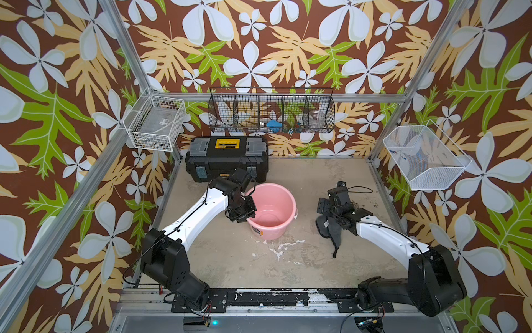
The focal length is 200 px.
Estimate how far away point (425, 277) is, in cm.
41.8
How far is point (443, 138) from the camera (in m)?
0.763
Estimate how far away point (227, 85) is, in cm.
92.2
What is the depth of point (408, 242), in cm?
49.0
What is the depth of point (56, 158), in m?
0.526
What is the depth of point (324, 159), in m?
1.225
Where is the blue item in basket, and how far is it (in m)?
(274, 125), 0.962 m
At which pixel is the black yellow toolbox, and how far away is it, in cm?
(210, 159), 98.3 cm
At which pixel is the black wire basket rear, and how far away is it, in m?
(259, 108), 0.990 m
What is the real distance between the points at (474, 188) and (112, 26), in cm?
133.4
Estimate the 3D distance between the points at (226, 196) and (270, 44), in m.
0.633
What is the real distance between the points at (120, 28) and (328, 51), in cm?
78.1
